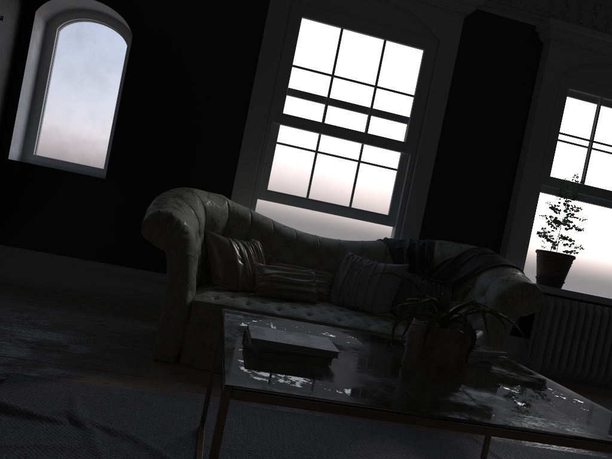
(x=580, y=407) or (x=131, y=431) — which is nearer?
(x=580, y=407)

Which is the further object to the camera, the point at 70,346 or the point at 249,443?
the point at 70,346

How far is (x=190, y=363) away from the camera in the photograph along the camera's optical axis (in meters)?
3.35

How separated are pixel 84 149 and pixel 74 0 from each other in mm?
1322

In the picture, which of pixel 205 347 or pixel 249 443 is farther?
pixel 205 347

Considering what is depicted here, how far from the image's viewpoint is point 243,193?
485 cm

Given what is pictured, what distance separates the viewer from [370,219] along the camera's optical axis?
514 centimetres

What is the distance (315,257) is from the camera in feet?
14.5

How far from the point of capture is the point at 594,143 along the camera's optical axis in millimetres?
5438

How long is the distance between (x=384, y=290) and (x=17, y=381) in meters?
2.55

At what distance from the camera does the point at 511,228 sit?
17.4 ft

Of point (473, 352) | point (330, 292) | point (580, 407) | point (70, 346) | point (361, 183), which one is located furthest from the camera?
point (361, 183)

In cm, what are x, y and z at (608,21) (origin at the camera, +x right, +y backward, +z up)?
(309, -542, 223)

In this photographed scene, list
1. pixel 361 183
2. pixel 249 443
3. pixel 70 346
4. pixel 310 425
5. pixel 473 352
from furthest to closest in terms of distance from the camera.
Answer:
pixel 361 183 → pixel 70 346 → pixel 310 425 → pixel 249 443 → pixel 473 352

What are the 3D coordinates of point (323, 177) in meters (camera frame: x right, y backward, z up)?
(0.16, -5.07, 0.60)

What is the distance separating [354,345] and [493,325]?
71.4 inches

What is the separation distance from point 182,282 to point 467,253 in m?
2.30

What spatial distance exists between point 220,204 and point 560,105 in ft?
11.8

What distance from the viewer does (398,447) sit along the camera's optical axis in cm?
268

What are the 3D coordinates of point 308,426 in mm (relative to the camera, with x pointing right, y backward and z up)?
(11, -2729, -960)

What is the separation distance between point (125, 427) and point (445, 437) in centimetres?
173

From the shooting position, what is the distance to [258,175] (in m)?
4.89

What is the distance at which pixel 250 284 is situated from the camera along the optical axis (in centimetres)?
390
